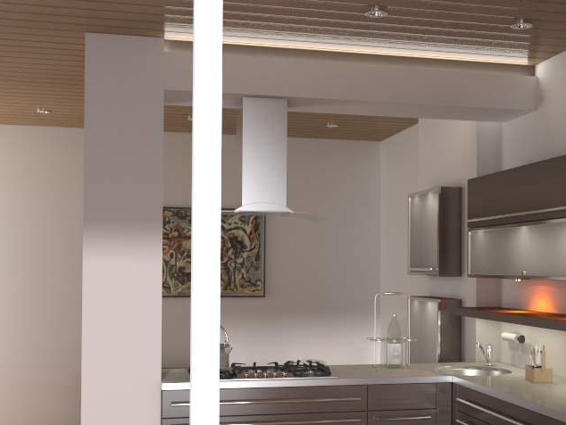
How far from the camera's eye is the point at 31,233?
22.5 ft

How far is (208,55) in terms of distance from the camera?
0.79 m

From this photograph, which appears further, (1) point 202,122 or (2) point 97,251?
(2) point 97,251

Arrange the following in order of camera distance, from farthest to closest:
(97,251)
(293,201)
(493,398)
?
(293,201)
(97,251)
(493,398)

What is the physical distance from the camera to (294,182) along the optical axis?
7330 millimetres

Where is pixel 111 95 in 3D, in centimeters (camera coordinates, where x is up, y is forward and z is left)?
(60, 416, 88)

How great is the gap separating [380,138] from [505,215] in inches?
127

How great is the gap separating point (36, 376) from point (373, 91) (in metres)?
4.08

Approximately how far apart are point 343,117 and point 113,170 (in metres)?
2.65

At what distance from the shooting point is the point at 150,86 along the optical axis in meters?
4.20

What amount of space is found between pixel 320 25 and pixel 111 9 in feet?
3.30

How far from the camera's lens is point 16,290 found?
6.80 metres

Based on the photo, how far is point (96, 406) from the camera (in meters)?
4.04

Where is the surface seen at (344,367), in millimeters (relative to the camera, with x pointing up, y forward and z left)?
(-929, 4696, -367)

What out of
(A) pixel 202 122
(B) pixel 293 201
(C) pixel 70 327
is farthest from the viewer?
(B) pixel 293 201

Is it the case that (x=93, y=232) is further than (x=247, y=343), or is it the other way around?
(x=247, y=343)

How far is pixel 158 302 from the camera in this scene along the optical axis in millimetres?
4134

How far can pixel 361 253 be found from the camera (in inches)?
292

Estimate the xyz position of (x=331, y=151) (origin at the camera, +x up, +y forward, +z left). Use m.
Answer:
(0.57, 7.42, -0.46)

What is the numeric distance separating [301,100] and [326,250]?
308 cm

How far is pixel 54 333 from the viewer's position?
6839mm

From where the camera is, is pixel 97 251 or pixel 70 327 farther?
pixel 70 327

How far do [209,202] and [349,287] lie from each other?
262 inches
